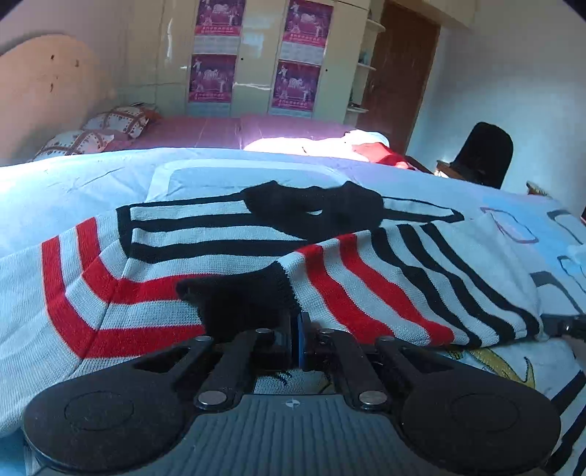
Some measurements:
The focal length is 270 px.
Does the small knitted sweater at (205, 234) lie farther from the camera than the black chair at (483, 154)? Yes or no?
no
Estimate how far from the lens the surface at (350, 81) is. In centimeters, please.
223.7cm
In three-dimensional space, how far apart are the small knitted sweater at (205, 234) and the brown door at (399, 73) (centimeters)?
351.9cm
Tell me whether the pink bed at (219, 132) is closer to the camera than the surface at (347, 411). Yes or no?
no
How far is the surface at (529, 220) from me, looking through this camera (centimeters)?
42.8cm
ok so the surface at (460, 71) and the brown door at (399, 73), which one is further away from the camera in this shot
the brown door at (399, 73)
